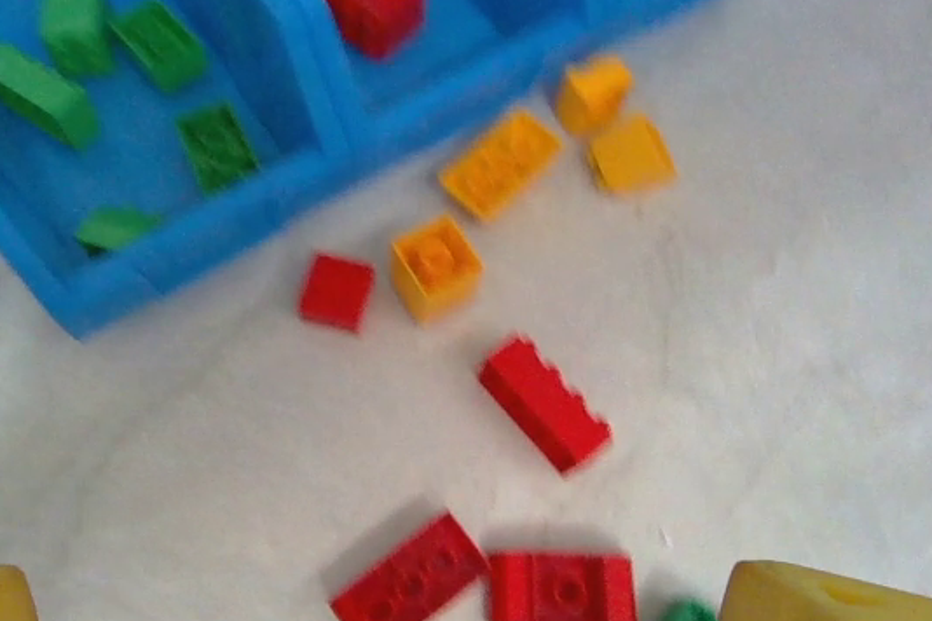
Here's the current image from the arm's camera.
Q1. To push the red lego at column 437, row 562 away from the green brick at column 219, row 152, should I put my hand on the left or right side of the red lego at column 437, row 562, as seen from the camera?
A1. Left.

Q2. Would pushing the green brick at column 219, row 152 to the left, as seen from the camera, move it toward the red lego at column 437, row 562?
A2. No.

